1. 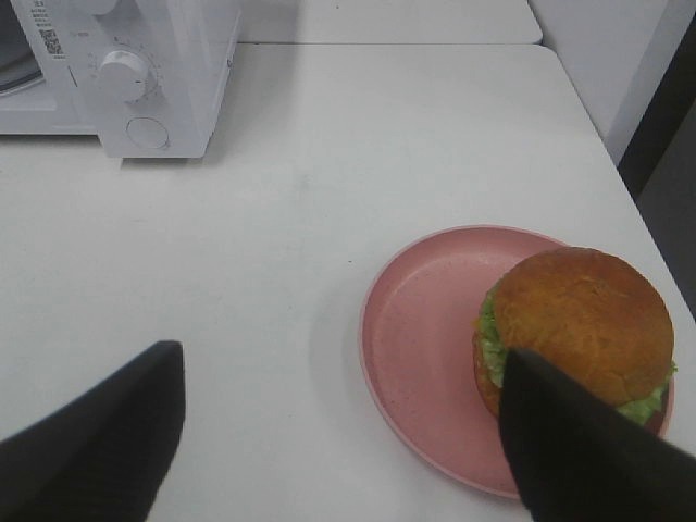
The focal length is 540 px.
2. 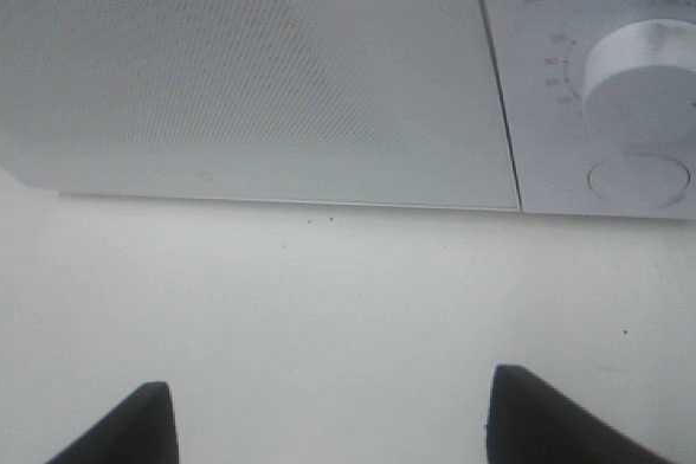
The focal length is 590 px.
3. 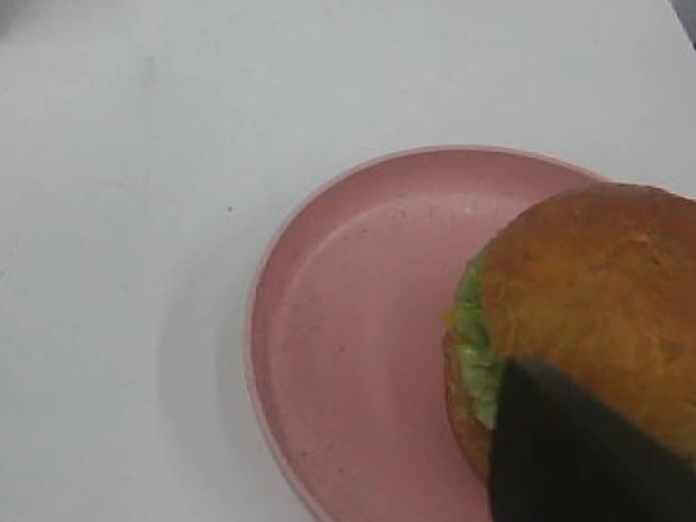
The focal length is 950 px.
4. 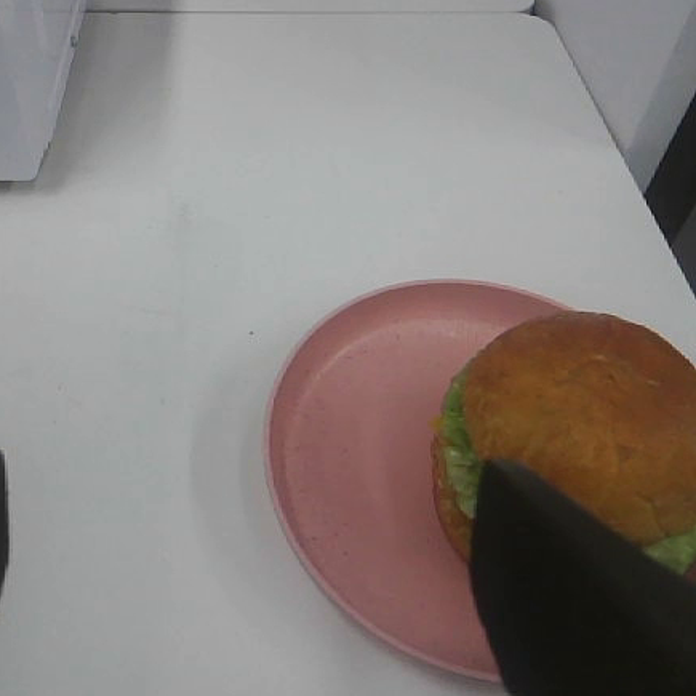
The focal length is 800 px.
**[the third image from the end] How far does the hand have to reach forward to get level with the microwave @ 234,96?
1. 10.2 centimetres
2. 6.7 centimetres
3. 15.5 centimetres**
3

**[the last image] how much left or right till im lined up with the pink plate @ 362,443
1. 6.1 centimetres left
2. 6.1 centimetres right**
2

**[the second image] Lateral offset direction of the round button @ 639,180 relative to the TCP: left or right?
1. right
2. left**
1

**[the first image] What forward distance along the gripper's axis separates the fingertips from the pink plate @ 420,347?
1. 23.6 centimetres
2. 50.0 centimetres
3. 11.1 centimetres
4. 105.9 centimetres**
1

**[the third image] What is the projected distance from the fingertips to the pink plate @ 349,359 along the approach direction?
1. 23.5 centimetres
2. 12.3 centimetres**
1

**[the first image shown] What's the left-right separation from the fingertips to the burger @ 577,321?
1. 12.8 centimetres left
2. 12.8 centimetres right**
2

